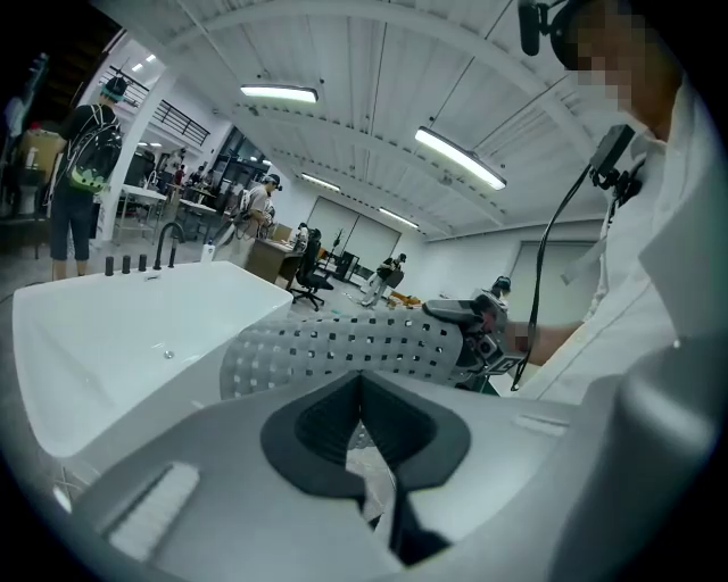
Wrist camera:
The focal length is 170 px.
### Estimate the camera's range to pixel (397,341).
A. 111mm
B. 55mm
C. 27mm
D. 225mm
D

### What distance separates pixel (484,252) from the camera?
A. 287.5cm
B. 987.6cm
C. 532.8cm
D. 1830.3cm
A

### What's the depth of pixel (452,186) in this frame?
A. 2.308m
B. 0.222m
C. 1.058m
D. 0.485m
A

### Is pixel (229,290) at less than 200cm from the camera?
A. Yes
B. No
A

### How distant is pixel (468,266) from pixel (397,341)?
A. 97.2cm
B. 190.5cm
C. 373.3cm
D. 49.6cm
C

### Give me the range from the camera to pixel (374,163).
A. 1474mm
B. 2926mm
B

